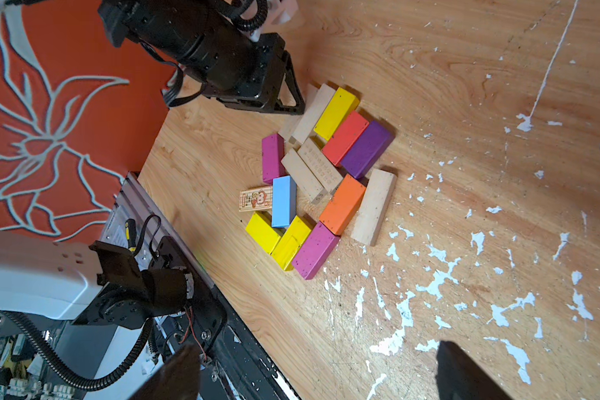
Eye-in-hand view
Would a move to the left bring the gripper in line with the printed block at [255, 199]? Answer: yes
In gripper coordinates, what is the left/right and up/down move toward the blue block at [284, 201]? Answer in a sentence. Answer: In gripper coordinates, pointing the fingers straight at the blue block at [284, 201] calls for a shift of 4.7 cm to the left and 8.4 cm down.
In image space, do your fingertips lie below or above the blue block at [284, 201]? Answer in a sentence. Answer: The fingertips appear below the blue block at [284, 201] in the image.
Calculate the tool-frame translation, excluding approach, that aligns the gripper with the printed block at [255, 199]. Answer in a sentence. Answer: It's 9.0 cm to the left and 9.4 cm down.
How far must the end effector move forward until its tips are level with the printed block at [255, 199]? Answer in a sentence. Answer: The printed block at [255, 199] is 28.7 cm ahead.
